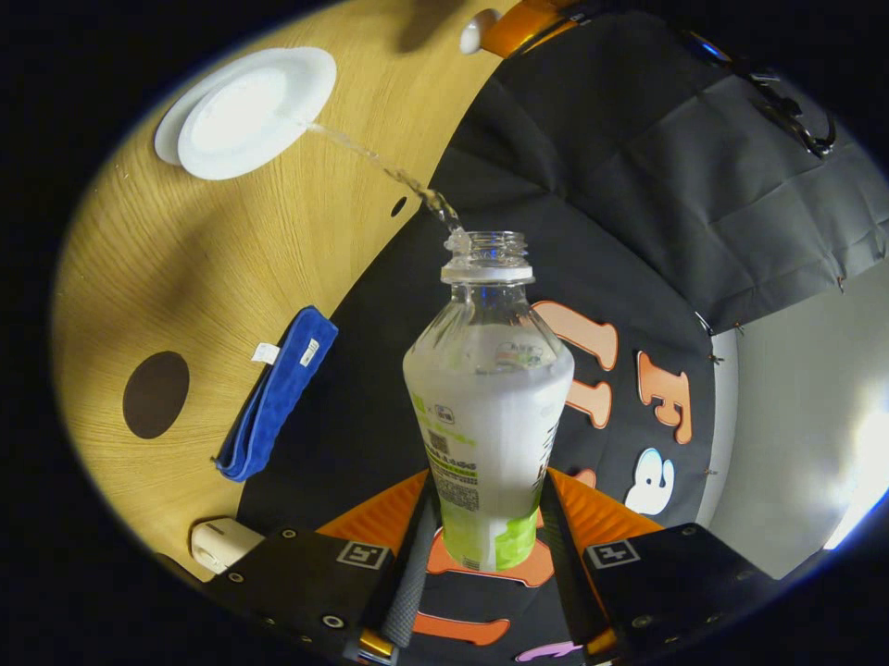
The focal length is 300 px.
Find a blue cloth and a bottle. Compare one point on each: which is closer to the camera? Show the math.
Blue cloth: at (255, 424), depth ~ 32.0 cm
Bottle: at (489, 362), depth ~ 7.9 cm
Compare the depths: 7.9 < 32.0
Answer: bottle
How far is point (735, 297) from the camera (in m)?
0.854
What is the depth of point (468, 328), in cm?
8.6
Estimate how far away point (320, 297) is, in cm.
46.1
